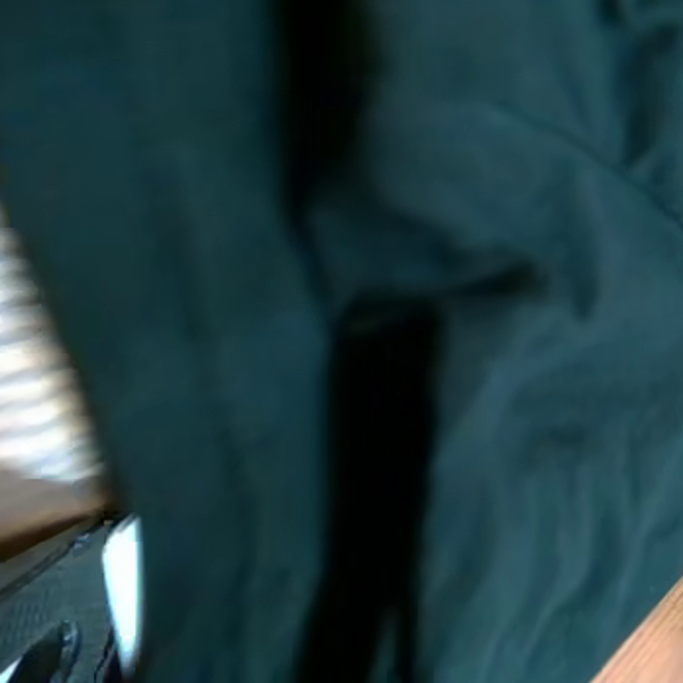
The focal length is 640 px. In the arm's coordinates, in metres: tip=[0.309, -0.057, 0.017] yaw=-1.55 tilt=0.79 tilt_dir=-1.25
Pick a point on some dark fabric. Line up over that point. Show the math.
Dark fabric: pixel (454, 222)
Spot straight below the gripper: (304, 489)
Offset right in the image ≈ 0.030 m
Offset up in the image ≈ 0.046 m
Image right, in the arm's axes = (cos(yaw), sin(yaw)) = (cos(-1.55), sin(-1.55)) = (0.021, -1.000)
Image up, in the arm's axes = (-sin(yaw), cos(yaw)) = (1.000, 0.021)
Move = offset right × image right + offset up × image up = 0.030 × (0.021, -1.000) + 0.046 × (1.000, 0.021) = (0.047, -0.029) m
New position = tip + move = (0.309, -0.057) + (0.047, -0.029) = (0.356, -0.086) m
Length of the move = √(0.047² + (-0.029)²) = 0.055 m
Lined up to begin with (within 0.02 m)? 0.055 ≥ 0.02, so no
